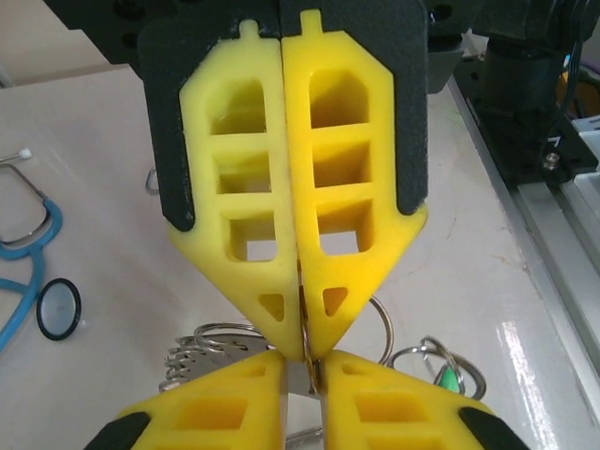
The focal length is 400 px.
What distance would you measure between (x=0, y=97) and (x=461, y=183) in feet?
2.250

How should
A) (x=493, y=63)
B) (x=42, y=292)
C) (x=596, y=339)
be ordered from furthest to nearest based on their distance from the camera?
1. (x=493, y=63)
2. (x=42, y=292)
3. (x=596, y=339)

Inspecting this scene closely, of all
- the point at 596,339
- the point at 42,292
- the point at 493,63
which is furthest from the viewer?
the point at 493,63

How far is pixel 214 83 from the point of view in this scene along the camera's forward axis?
0.070 meters

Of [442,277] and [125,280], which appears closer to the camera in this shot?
[442,277]

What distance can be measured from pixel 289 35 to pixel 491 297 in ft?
0.786

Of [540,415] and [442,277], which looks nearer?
[540,415]

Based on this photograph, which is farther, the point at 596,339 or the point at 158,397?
the point at 596,339

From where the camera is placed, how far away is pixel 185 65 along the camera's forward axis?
70 millimetres

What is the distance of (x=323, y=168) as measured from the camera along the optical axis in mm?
79

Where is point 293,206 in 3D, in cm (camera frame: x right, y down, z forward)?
(-0.1, -0.3, 7.4)

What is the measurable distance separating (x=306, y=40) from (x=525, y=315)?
24.0 cm

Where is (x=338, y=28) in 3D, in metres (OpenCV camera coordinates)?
(0.007, -0.034, 0.068)

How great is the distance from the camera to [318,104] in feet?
0.253

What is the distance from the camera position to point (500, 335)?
9.40 inches

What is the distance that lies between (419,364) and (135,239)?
254 mm

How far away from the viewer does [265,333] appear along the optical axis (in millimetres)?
80

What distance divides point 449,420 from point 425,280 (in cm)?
21.9

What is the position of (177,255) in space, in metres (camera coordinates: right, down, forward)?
(-0.101, 0.025, 0.327)

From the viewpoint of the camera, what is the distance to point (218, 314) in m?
0.283

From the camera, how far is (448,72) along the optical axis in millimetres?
117

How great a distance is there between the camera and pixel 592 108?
366mm

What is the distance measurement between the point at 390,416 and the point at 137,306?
0.267 m
